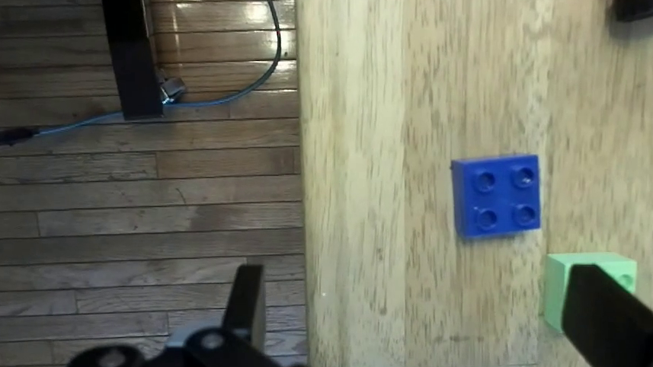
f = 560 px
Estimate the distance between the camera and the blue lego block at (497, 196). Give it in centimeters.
roughly 23.7 centimetres

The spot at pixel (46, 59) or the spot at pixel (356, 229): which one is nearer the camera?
the spot at pixel (356, 229)

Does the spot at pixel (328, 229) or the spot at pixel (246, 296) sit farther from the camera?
the spot at pixel (328, 229)

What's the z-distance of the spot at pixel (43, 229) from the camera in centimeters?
roughly 117.6 centimetres

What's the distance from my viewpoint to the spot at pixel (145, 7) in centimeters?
roughly 102.3 centimetres

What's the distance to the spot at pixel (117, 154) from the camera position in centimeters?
roughly 116.0 centimetres

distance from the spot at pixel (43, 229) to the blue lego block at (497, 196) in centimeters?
roughly 116.1 centimetres

